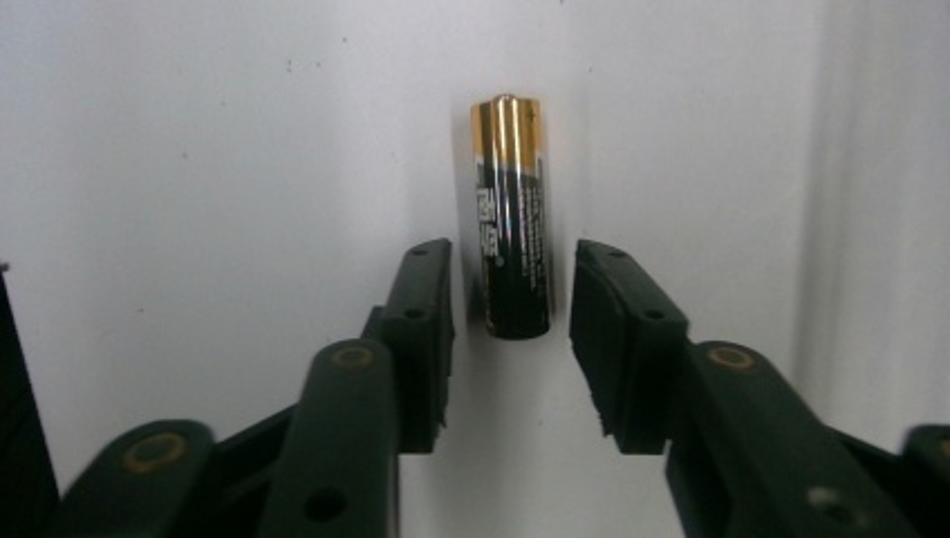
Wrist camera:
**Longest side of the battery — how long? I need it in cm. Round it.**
About 5 centimeters

